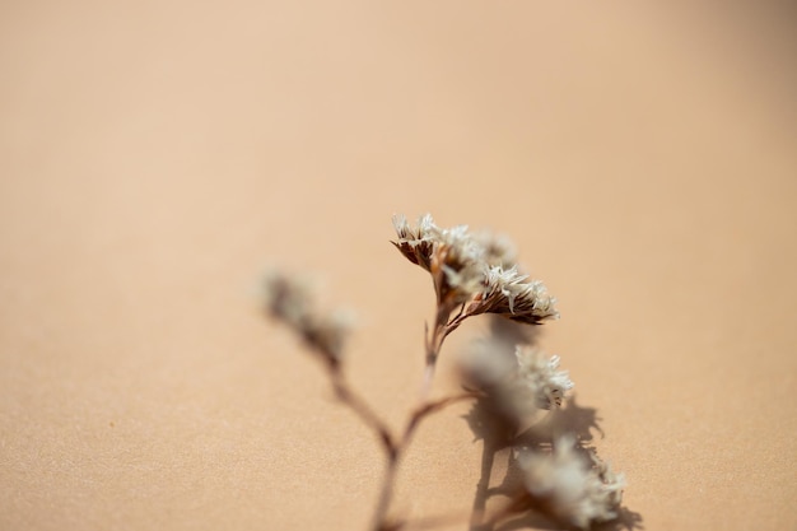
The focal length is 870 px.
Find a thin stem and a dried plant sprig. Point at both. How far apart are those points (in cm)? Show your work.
Thin stem: at (363, 411), depth ≈ 7.4 cm
Dried plant sprig: at (470, 279), depth ≈ 7.8 cm
Difference in the image plane ≈ 1.5 cm
Depth difference = 7.8 - 7.4 = 0.4 cm
Total distance = √(difference in the image plane² + depth difference²) = √(1.5² + 0.4²) = 1.6 cm
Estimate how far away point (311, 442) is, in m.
0.091
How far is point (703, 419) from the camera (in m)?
0.095
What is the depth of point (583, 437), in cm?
9.1
